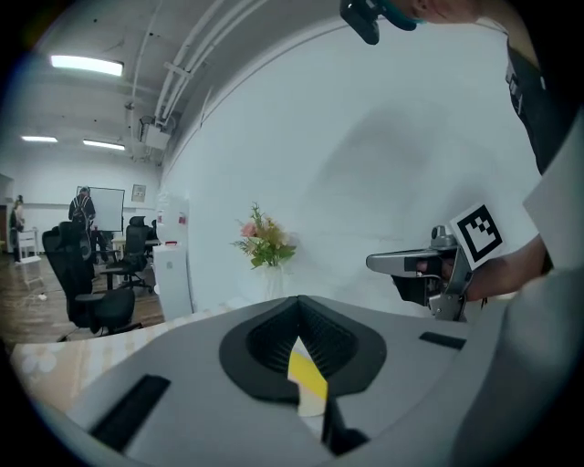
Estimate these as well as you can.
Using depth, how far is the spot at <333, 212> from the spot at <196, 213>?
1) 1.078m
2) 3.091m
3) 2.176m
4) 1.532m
1
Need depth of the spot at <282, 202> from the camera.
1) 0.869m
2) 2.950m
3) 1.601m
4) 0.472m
4
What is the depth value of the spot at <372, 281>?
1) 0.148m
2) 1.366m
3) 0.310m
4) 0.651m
3
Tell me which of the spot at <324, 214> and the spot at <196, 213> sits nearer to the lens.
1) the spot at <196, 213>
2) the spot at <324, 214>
2
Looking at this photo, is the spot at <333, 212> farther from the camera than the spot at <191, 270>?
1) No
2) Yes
1
